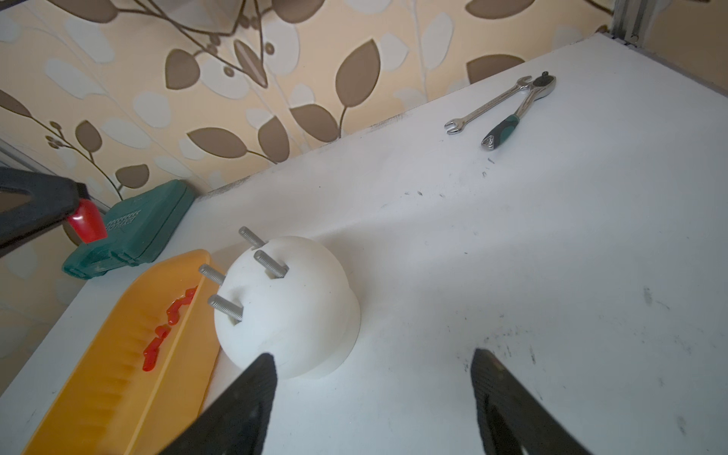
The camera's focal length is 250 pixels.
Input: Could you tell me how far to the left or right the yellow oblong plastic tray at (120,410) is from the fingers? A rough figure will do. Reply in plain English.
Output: Something like 0.33 m left.
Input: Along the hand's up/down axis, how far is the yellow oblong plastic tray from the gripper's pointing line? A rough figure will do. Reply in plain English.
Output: Estimate: 0.27 m down.
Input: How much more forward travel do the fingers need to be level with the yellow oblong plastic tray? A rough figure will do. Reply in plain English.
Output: Roughly 0.13 m.
